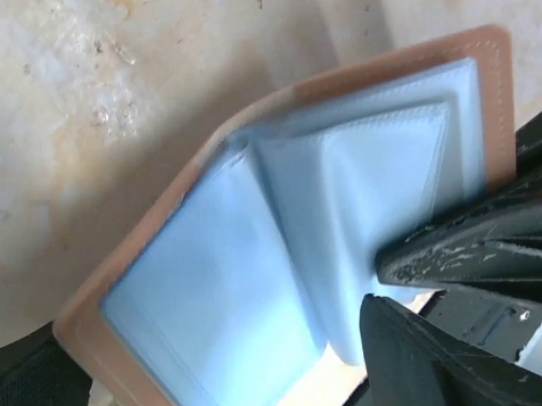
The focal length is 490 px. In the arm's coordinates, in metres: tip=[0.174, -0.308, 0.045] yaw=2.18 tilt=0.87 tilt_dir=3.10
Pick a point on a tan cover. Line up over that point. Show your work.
Tan cover: pixel (87, 337)
Going straight down, the gripper lands at: (232, 307)
Offset right in the image ≈ -0.046 m
Offset up in the image ≈ 0.003 m
Image right, in the arm's axes = (cos(yaw), sin(yaw)) = (cos(2.18), sin(2.18)) = (-0.572, 0.820)
Image up, in the arm's axes = (-sin(yaw), cos(yaw)) = (-0.820, -0.572)
Move = offset right × image right + offset up × image up = -0.046 × (-0.572, 0.820) + 0.003 × (-0.820, -0.572) = (0.024, -0.039) m
New position = tip + move = (0.174, -0.308) + (0.024, -0.039) = (0.198, -0.347) m
Distance to move = √(0.024² + (-0.039)²) = 0.046 m
Lined up to begin with (within 0.02 m)? 0.046 ≥ 0.02, so no
